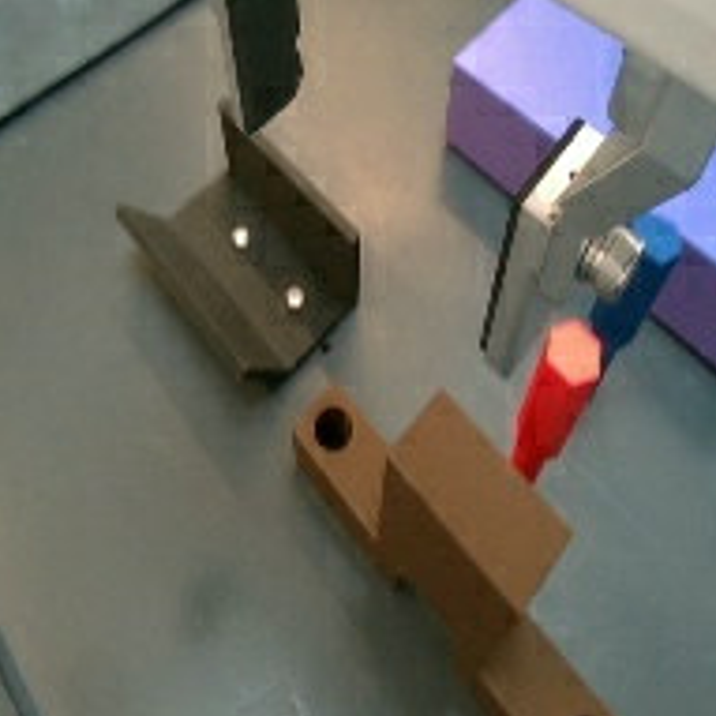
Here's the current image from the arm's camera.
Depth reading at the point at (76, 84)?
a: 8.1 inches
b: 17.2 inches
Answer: b
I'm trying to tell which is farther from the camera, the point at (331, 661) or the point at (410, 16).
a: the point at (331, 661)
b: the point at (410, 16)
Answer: b
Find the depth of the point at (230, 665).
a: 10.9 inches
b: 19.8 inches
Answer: a
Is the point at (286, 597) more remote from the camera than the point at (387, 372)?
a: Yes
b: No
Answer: b
